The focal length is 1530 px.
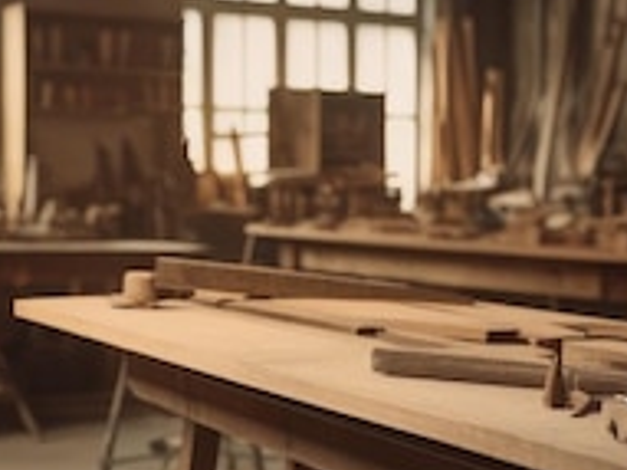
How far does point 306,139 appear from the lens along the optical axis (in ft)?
30.5

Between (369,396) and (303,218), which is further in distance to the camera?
(303,218)

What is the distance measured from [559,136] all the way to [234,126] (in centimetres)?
221

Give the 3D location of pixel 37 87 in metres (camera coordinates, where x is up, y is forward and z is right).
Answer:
(0.87, 8.99, -1.63)

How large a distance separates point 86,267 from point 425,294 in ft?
13.1

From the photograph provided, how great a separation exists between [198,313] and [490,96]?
740 cm

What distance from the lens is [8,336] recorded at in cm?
842

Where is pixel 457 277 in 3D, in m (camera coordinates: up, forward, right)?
(-0.20, 7.33, 0.68)

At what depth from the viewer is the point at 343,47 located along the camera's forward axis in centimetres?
1080

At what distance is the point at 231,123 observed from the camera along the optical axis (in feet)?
33.7

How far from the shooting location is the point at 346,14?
35.3 feet

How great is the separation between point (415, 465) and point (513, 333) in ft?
1.66

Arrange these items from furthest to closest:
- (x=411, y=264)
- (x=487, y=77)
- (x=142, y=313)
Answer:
(x=487, y=77) > (x=411, y=264) > (x=142, y=313)

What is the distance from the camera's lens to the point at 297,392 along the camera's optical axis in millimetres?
2408

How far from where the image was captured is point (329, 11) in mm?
10668

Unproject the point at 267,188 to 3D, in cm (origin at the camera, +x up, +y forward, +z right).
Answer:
(28, 944, -29)

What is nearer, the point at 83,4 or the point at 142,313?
the point at 142,313

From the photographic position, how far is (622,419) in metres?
1.87

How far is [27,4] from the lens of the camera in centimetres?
890

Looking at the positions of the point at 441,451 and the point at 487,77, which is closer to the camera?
the point at 441,451

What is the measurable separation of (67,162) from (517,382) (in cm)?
725

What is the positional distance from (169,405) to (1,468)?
3.12 meters

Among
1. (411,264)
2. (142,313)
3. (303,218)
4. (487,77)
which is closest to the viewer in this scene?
(142,313)
